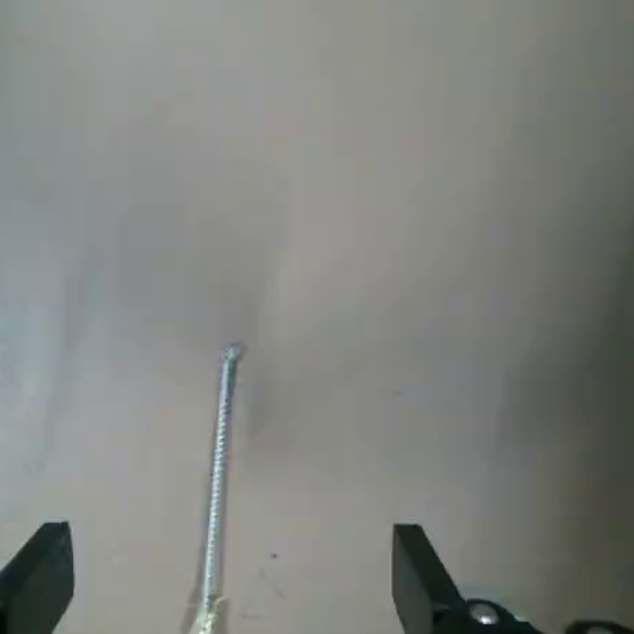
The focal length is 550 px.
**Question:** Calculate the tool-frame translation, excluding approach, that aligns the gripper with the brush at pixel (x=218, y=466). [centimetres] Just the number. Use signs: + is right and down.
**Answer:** [-1.0, 0.0]

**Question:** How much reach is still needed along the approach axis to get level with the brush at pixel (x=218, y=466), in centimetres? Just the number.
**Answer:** 5.3

